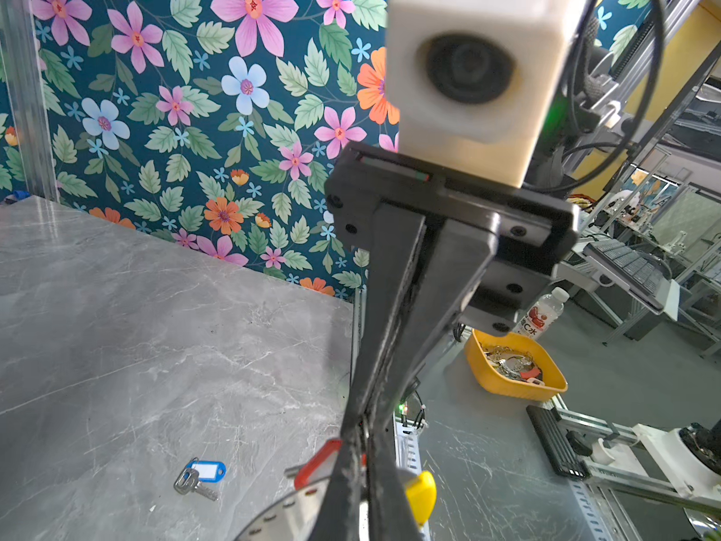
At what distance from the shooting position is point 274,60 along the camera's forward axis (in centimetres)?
56.5

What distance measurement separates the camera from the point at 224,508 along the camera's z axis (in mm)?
370

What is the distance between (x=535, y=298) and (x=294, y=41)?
602 mm

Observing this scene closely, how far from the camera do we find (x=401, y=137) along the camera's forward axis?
12.9 cm

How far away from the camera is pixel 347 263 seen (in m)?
0.784

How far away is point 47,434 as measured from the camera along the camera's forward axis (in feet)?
1.185

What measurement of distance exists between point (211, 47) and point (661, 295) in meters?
0.926

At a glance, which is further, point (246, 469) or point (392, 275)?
point (246, 469)

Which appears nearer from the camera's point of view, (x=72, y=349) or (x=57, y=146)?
(x=72, y=349)

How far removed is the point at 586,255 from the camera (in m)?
0.566

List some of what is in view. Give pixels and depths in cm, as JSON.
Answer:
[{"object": "blue-tagged key", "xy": [205, 475], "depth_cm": 38.7}]

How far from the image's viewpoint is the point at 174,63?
573 millimetres

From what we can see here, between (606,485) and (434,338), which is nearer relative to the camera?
(434,338)

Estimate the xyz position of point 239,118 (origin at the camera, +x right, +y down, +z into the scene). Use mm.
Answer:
(-243, -286, 617)

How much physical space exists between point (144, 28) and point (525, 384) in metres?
1.002

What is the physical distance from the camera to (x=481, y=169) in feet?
0.412

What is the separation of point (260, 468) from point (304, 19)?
2.211 feet

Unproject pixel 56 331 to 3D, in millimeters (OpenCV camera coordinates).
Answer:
(-447, 83, 453)
